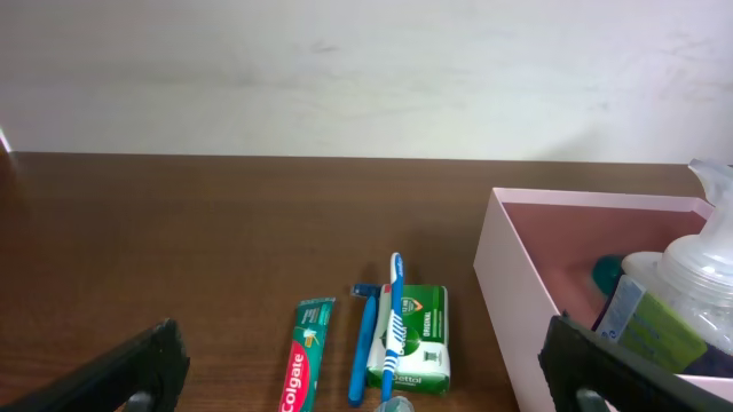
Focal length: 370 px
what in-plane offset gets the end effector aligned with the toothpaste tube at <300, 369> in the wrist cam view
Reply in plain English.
In its own frame, the gripper should go toward the toothpaste tube at <300, 369> by 4.5 centimeters to the left and 13.9 centimeters down.
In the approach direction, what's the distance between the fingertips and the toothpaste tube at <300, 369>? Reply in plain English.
The gripper's remaining advance to be level with the toothpaste tube at <300, 369> is 10.8 centimeters.
